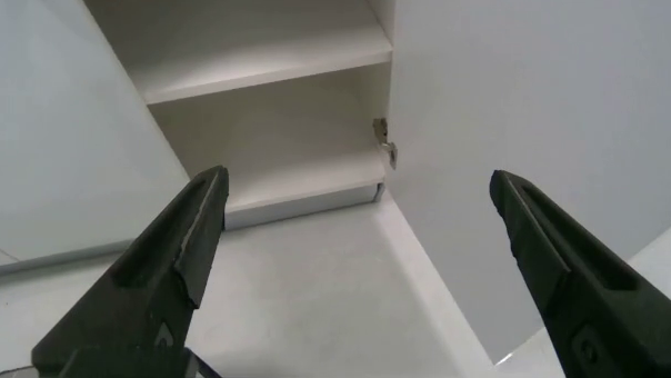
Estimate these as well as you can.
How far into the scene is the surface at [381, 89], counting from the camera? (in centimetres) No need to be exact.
Roughly 67 cm.
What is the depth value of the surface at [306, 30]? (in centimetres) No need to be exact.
The camera is 60 cm from the surface at [306, 30].
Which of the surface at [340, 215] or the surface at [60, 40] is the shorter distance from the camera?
The surface at [60, 40] is nearer the lens.
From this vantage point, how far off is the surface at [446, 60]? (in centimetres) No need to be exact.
Looks like 42 cm.
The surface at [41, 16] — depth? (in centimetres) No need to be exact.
About 39 cm from the camera.
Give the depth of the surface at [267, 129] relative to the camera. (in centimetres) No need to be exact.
It's about 84 cm away.
